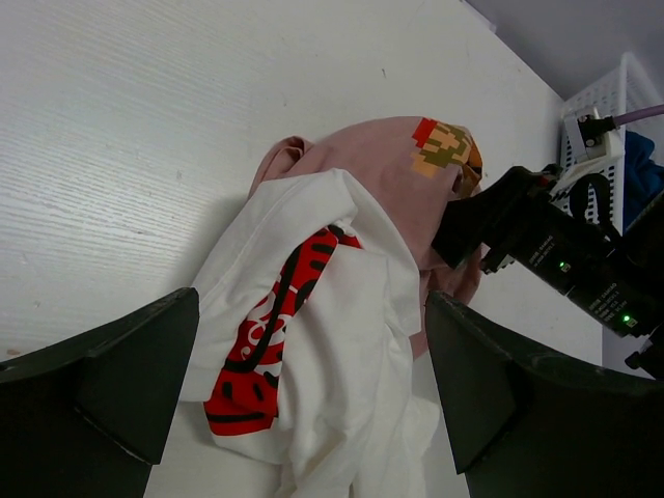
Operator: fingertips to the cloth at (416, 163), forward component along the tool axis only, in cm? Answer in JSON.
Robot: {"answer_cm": 21.8}
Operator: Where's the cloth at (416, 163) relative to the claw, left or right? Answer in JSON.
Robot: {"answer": "right"}
